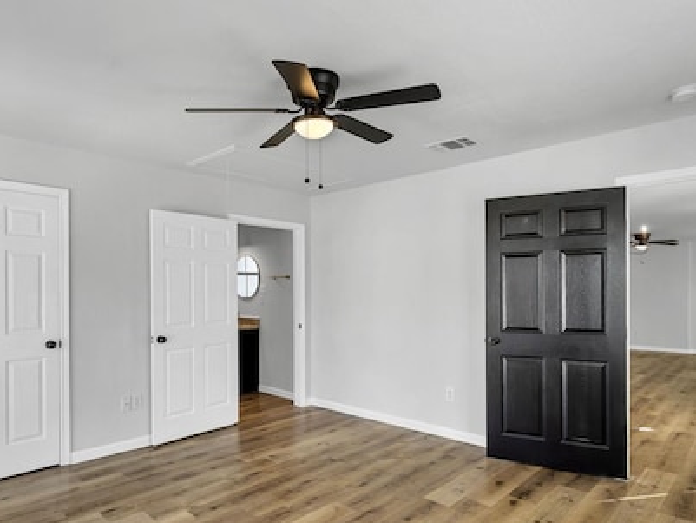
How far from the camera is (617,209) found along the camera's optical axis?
12.2ft

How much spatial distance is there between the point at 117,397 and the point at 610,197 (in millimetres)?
4276

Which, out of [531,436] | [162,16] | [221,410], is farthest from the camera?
[221,410]

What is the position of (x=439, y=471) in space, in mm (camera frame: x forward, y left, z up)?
(3761, -707, -1639)

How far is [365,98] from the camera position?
237cm

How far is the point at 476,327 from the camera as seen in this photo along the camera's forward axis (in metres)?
4.51

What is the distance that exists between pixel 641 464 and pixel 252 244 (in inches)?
204

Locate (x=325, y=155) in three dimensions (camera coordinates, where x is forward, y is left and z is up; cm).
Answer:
(424, 21, 90)

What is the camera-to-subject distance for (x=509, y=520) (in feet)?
9.73

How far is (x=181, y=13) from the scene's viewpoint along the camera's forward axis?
2.08m

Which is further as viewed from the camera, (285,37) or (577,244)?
(577,244)

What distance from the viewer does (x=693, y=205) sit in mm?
7131

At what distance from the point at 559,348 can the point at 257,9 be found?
3.20 m

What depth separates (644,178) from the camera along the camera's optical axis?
12.1 feet

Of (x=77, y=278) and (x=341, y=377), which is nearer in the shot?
(x=77, y=278)

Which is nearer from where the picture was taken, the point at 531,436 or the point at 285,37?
the point at 285,37

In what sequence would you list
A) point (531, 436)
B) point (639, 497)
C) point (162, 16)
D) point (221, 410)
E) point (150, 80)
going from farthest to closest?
point (221, 410), point (531, 436), point (639, 497), point (150, 80), point (162, 16)

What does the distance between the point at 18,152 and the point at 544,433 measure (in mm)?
4626

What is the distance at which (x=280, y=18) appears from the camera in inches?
84.1

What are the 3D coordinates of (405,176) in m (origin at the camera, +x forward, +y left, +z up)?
(5.05, -0.57, 0.85)

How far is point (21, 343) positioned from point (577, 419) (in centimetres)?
429

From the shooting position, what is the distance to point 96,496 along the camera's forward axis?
3.18 metres

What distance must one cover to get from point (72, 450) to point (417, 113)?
3726mm
